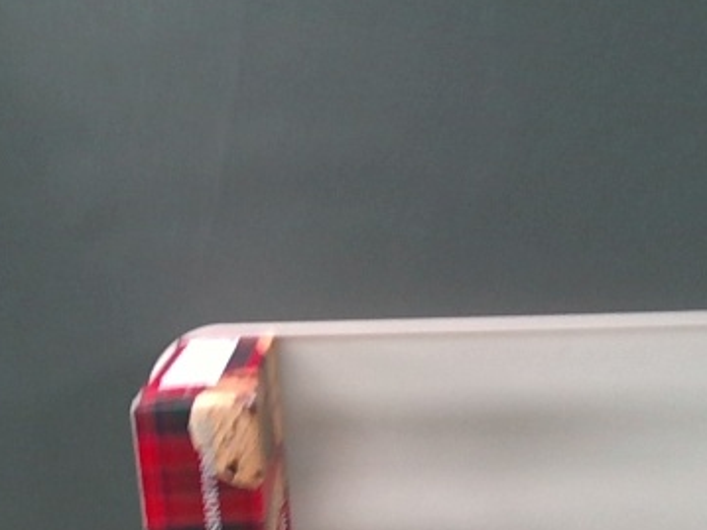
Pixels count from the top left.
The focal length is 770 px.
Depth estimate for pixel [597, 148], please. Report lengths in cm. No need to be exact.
31 centimetres
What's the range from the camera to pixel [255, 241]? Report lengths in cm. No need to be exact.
30 centimetres
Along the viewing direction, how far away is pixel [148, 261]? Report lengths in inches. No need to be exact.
12 inches
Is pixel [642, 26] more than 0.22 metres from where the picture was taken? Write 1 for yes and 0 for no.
1
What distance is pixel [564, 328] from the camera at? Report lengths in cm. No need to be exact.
31 centimetres
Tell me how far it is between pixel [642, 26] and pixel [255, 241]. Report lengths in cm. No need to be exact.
17 centimetres
